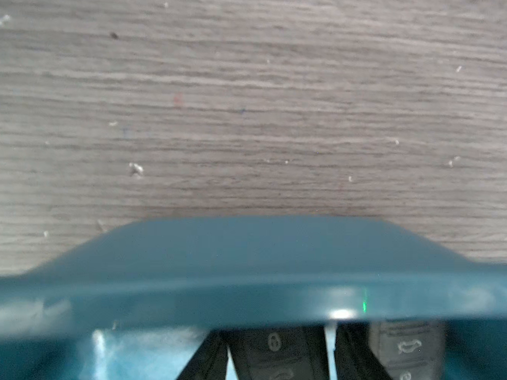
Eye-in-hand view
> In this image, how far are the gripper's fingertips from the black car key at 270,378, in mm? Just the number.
14
